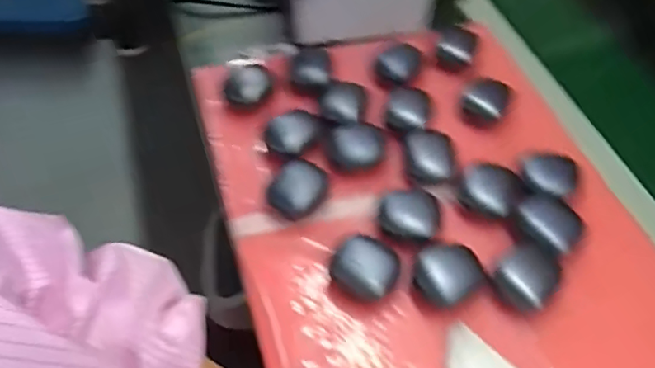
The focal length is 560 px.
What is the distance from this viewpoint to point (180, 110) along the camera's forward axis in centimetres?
217.2

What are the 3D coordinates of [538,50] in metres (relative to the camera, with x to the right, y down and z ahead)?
(0.691, -0.437, 1.828)

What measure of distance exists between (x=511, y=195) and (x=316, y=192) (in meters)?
0.171

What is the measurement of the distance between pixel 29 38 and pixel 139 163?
0.778m

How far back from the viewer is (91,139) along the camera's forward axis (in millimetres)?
2166

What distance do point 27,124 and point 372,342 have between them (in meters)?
1.974

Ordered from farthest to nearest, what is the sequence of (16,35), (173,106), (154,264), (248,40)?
(173,106) → (16,35) → (248,40) → (154,264)

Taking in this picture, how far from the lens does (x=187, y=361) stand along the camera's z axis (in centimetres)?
34.2

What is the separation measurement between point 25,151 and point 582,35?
78.74 inches

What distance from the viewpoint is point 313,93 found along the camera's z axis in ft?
1.895

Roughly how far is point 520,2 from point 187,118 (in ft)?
4.228

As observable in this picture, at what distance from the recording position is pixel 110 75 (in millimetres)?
1922

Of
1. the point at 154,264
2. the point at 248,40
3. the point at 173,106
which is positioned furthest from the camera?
the point at 173,106

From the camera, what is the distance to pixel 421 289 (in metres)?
0.445

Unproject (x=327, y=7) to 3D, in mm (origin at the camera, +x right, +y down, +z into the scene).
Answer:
(0, -194, 612)

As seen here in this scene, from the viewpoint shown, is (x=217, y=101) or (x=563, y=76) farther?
(x=563, y=76)

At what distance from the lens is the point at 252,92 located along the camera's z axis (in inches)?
22.57

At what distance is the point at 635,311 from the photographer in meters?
0.442

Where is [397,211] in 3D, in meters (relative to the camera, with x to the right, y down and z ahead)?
(0.059, 0.023, 0.473)

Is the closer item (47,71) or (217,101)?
(217,101)

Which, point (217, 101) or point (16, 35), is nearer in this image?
point (217, 101)

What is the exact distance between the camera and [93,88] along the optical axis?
6.445 ft

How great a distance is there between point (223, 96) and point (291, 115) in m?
0.095
